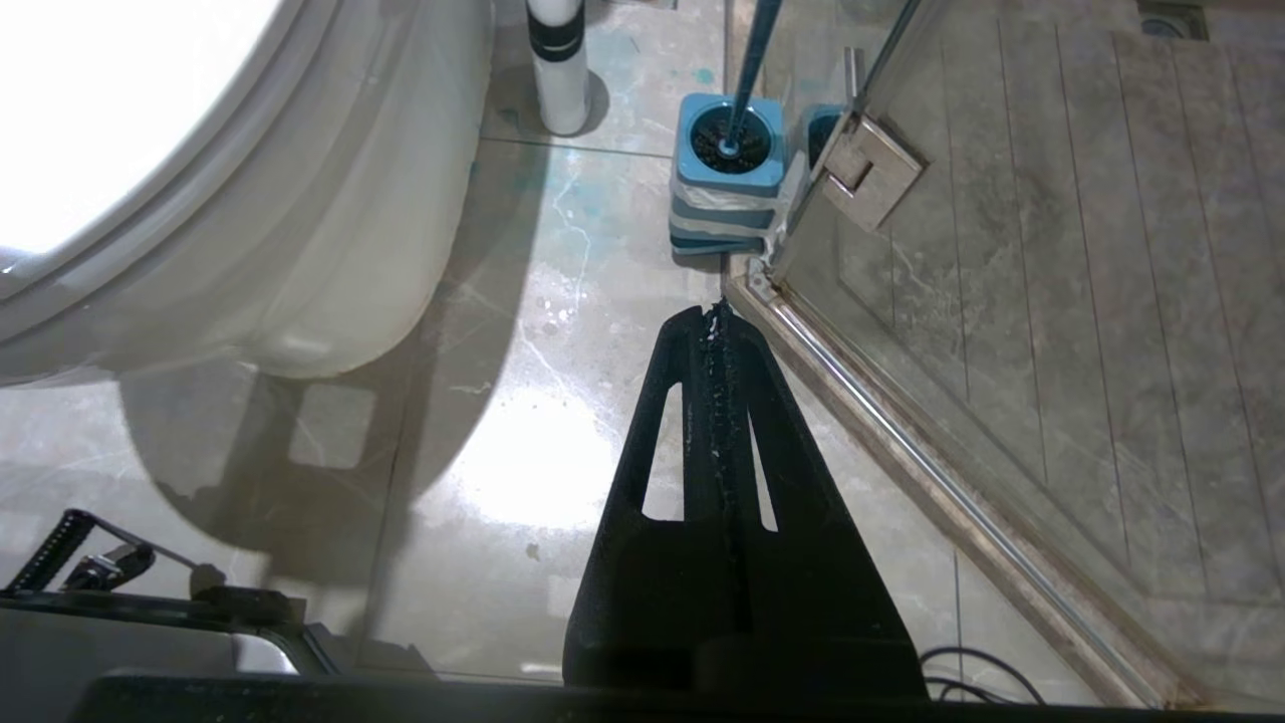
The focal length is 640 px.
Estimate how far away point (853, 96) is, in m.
0.43
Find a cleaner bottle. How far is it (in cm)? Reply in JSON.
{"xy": [559, 43], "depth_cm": 65.7}
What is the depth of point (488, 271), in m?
0.75
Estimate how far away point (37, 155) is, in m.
0.27
